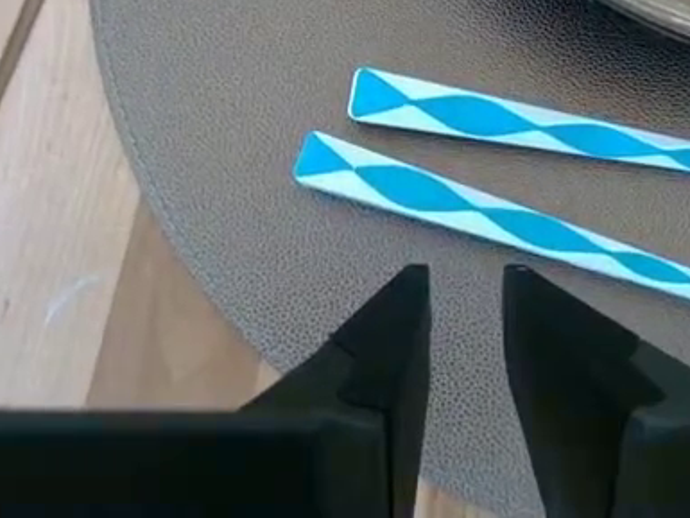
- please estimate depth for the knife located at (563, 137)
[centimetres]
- The distance from the camera to the knife located at (563, 137) is 16.5 centimeters.
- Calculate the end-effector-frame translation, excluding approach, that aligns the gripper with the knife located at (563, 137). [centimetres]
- To point right at the knife located at (563, 137), I need to shift 3.1 centimeters right and 1.3 centimeters up.
